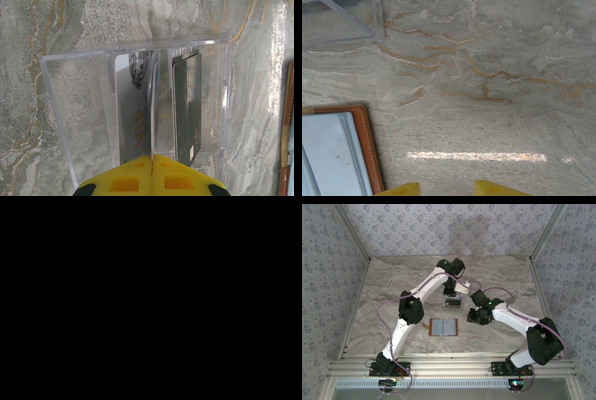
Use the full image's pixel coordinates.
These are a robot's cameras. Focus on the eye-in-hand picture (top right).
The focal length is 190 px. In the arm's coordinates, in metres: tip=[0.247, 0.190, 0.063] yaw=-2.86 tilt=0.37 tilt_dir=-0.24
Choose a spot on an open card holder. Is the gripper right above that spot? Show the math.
Open card holder: at (334, 157)
Where the gripper would land: (469, 148)
Error right in the image ~ -0.119 m
Error up in the image ~ -0.018 m
Image right, in the arm's axes = (cos(yaw), sin(yaw)) = (cos(-2.86), sin(-2.86)) = (-0.961, -0.278)
Image up, in the arm's axes = (-sin(yaw), cos(yaw)) = (0.278, -0.961)
Move = error right * image right + error up * image up = -0.119 * (-0.961, -0.278) + (-0.018) * (0.278, -0.961) = (0.109, 0.050) m
Target = tip + move = (0.247, 0.190) + (0.109, 0.050) = (0.356, 0.240) m
Length of the move = sqrt(0.109**2 + 0.050**2) = 0.120 m
Lined up (within 0.02 m)? 0.120 >= 0.02, so no
